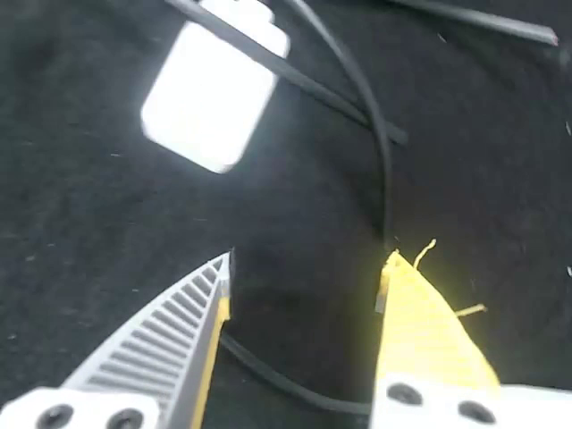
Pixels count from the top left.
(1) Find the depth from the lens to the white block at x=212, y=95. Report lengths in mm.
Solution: It's about 135 mm away.
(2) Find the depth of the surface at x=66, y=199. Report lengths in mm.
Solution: It's about 133 mm away.
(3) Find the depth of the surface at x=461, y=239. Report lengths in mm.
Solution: It's about 172 mm away.
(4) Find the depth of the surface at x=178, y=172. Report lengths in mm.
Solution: It's about 142 mm away.
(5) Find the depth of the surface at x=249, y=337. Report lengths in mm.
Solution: It's about 147 mm away.
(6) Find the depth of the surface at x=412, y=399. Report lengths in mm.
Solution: It's about 75 mm away.
